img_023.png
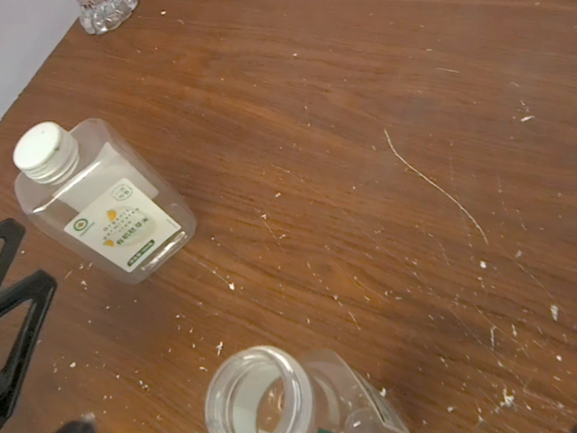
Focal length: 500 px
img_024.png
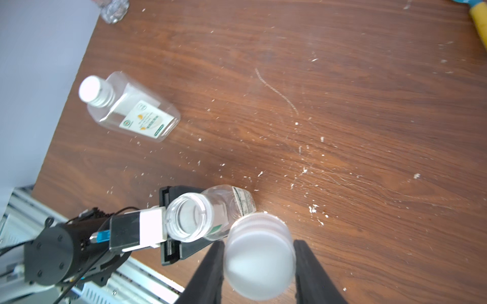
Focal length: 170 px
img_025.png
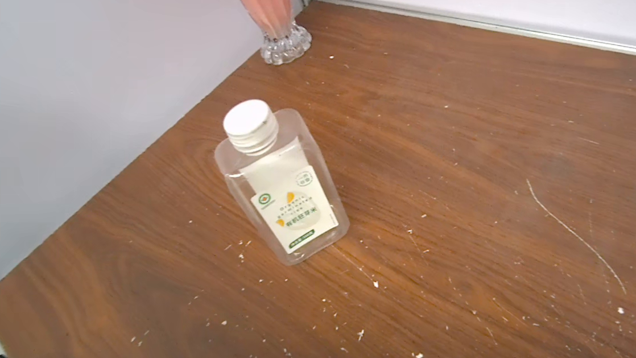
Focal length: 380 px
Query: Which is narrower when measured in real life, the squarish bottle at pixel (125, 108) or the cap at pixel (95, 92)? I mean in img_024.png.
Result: cap
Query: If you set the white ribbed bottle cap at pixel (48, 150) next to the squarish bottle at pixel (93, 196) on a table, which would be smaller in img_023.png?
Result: white ribbed bottle cap
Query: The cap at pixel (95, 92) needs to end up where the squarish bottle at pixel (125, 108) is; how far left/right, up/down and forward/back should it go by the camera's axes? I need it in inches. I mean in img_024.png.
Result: 0.8 to the right, 0.5 down and 1.4 forward
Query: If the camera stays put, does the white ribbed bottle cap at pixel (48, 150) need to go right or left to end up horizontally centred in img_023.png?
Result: right
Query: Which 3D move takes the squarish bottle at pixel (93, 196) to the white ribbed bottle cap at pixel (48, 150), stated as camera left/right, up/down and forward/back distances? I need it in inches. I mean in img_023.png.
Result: 0.8 to the left, 1.3 up and 1.1 back
